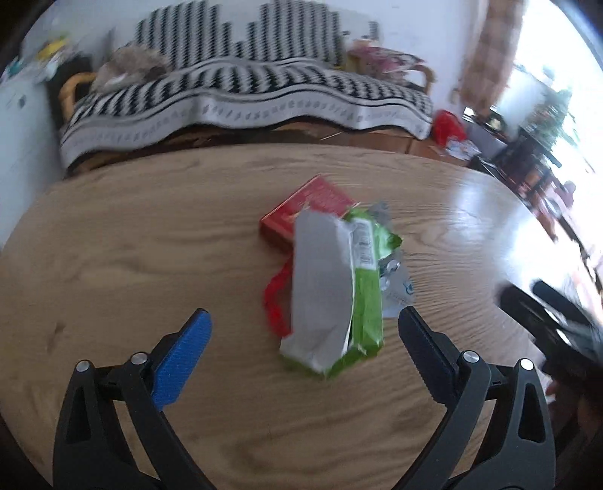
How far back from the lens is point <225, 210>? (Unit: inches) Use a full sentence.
The z-distance from the camera to point <225, 210> is 9.5 inches.
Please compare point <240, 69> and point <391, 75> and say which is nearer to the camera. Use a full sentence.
For point <240, 69> versus point <391, 75>, closer to the camera is point <240, 69>.
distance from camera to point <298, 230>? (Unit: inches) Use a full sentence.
Relative to the camera, point <298, 230> sits at a depth of 6.8 inches.
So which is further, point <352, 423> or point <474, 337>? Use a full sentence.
Of point <352, 423> and point <474, 337>, the camera is farther from point <474, 337>.
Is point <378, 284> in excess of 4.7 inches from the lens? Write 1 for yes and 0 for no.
1
